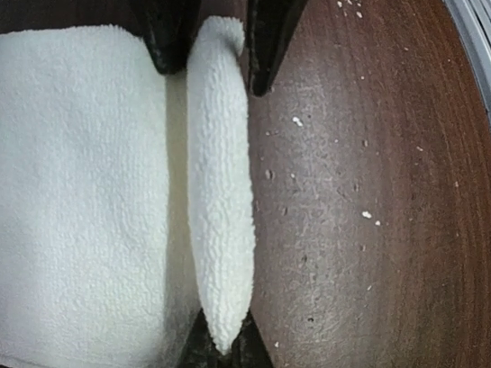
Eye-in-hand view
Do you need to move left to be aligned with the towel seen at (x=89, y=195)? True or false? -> True.
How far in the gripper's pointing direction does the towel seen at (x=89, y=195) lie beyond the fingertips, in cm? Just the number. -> 1.8
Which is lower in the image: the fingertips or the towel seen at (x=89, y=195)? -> The fingertips.
